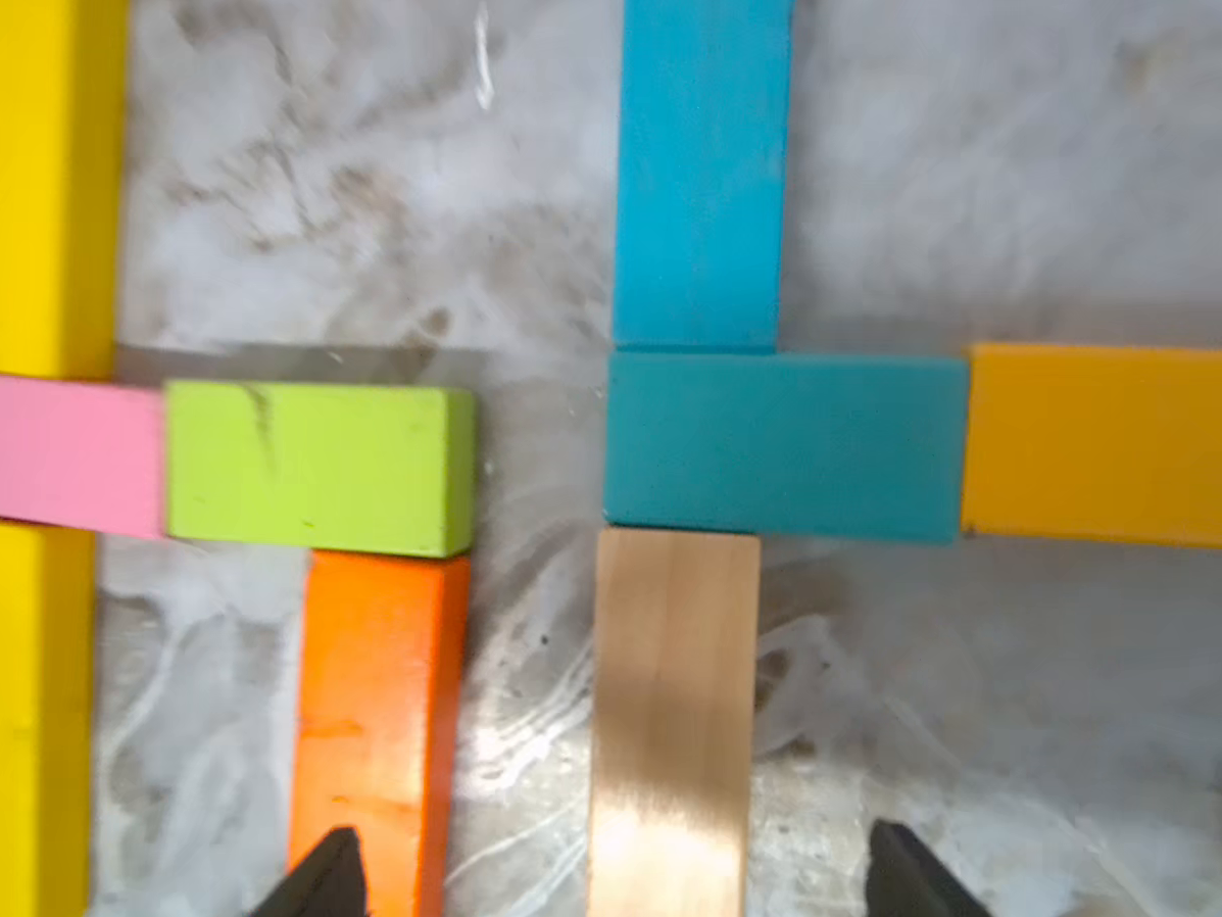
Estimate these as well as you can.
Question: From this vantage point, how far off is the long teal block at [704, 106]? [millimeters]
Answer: 117 mm

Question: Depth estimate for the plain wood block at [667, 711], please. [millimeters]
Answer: 125 mm

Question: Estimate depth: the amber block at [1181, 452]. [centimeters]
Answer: 10.8 cm

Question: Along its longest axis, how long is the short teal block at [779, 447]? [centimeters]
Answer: 6.0 cm

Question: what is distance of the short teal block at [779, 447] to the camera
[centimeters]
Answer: 11.8 cm

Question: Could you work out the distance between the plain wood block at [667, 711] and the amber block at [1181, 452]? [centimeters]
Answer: 9.2 cm

